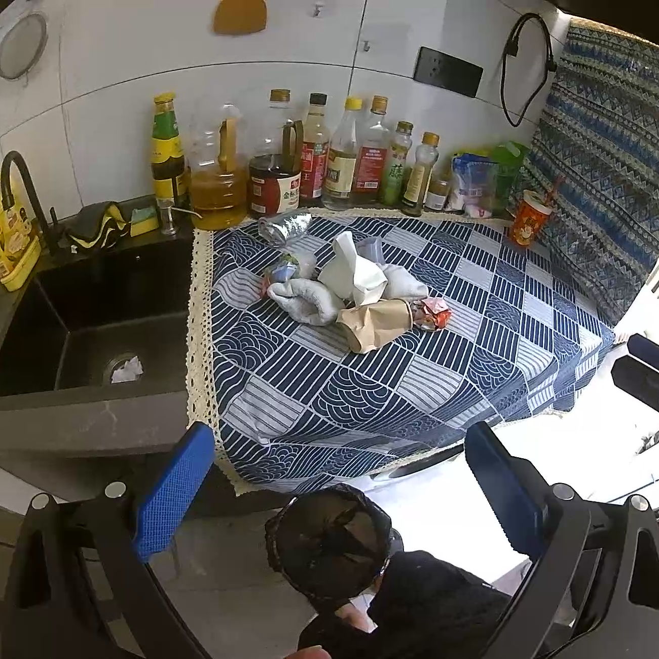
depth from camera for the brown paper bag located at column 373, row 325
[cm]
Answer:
38.6 centimetres, roughly.
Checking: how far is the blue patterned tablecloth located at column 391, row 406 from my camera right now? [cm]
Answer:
Roughly 36.4 centimetres.
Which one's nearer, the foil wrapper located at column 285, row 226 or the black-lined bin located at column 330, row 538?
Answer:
The foil wrapper is in front.
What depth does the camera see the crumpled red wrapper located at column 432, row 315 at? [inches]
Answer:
It's roughly 16.6 inches from the lens.
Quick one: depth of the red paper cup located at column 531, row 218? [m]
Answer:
Looks like 0.619 metres.
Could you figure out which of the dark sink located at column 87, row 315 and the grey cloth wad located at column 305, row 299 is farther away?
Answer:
the dark sink
